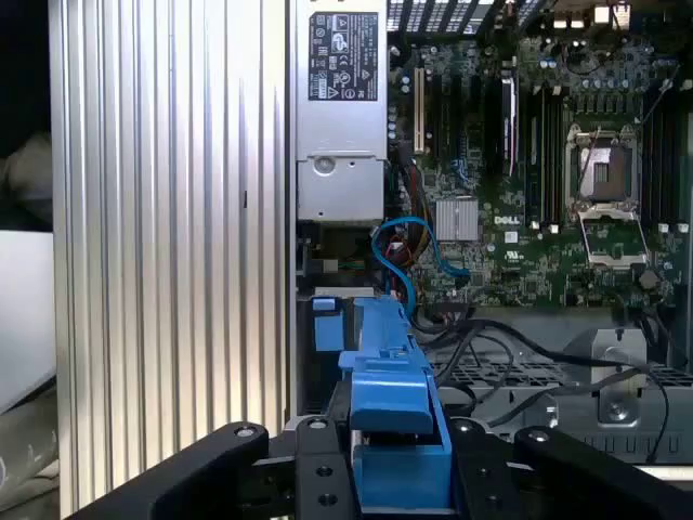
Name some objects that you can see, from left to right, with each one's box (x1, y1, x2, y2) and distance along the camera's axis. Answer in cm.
- blue cable: [371, 217, 470, 316]; 45.3 cm
- green motherboard: [389, 39, 689, 308]; 45.6 cm
- black cable: [410, 306, 456, 335]; 45.4 cm
- black cable: [445, 382, 479, 418]; 38.0 cm
- blue cable: [450, 158, 469, 183]; 44.2 cm
- black cable: [469, 318, 625, 367]; 46.6 cm
- black cable: [488, 368, 641, 428]; 34.5 cm
- black cable: [636, 313, 667, 364]; 46.2 cm

